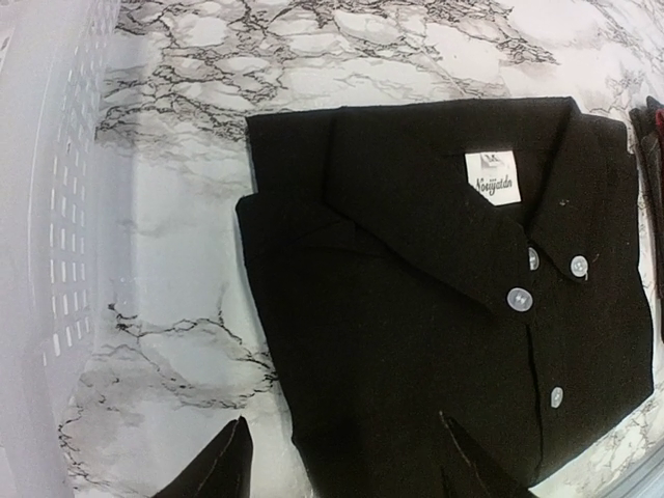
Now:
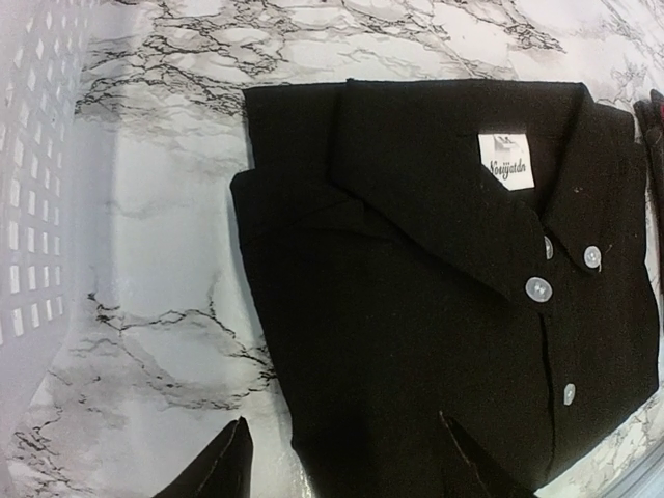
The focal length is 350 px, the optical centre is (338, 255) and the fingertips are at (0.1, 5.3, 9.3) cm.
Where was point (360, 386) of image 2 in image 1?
[354, 388]
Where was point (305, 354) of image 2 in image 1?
[303, 358]
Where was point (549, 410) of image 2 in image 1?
[536, 412]
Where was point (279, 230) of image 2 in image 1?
[279, 249]
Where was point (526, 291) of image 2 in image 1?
[507, 301]
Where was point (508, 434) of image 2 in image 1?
[496, 434]
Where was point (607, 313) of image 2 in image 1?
[596, 320]
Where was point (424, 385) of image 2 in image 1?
[414, 387]
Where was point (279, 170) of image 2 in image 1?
[279, 194]
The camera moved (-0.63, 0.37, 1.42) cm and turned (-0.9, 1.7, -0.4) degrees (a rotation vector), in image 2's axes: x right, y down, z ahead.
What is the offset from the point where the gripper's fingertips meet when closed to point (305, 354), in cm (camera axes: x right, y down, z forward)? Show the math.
Same point in image 1: (303, 358)
Lens distortion: small
Without the rotation = (303, 358) rotated by (0.9, -1.7, 0.4) degrees = (292, 352)
Disparity in x = 292 - 305 = -13 px
Pixels from centre = 292 - 338 = -46 px
Depth = (focal length * move right - pixels from centre * move ahead) / disparity = (350 * (-0.63) - (-46) * 1.42) / (-13) = (-220.5 - (-65.32)) / (-13) = -155.18 / (-13) = 11.9 cm
Right of the camera = (x - centre x) * depth / focal length = (305 - 338) * 11.9 / 350 = -1.1 cm
Down from the camera = (y - centre y) * depth / focal length = (354 - 255) * 11.9 / 350 = 3.4 cm
From the fingertips = (right, down, depth) - fingertips = (-1.1, 3.4, 11.9) - (0.1, 5.3, 9.3) = (-1.2, -1.9, 2.6) cm
Between the fingers? no
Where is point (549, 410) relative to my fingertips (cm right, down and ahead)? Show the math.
Same point in image 1: (536, 412)
Lens distortion: too large to triangulate
Depth by eye: about 14.2 cm
Right of the camera: about 10.6 cm
Down from the camera: about 7.7 cm
From the fingertips = (right, down, depth) - fingertips = (10.6, 7.7, 14.2) - (0.1, 5.3, 9.3) = (10.5, 2.4, 4.9) cm
Between the fingers? no
